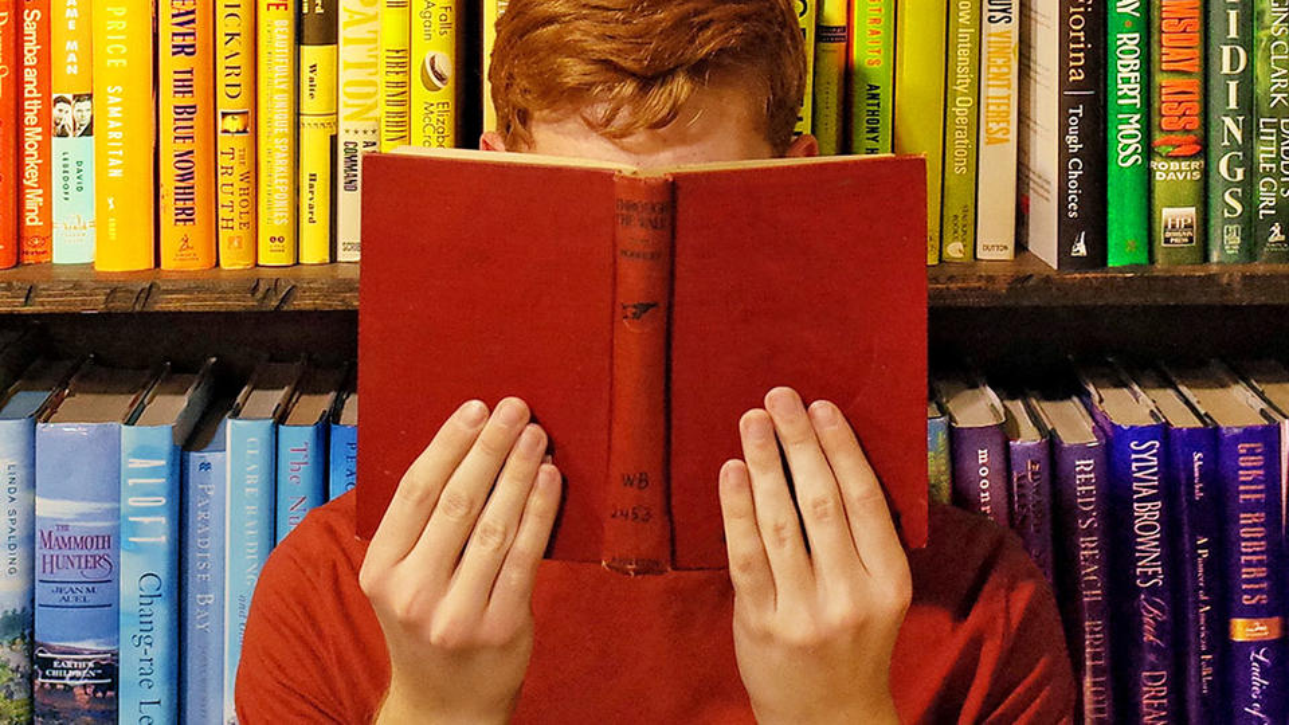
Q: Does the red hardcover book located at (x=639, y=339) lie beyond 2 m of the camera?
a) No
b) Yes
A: a) No
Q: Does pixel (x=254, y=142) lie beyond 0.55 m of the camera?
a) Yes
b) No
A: a) Yes
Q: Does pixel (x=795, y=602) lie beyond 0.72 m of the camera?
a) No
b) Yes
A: b) Yes
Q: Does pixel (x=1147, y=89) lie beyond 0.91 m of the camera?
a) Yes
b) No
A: a) Yes
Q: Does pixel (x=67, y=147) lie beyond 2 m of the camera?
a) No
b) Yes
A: a) No
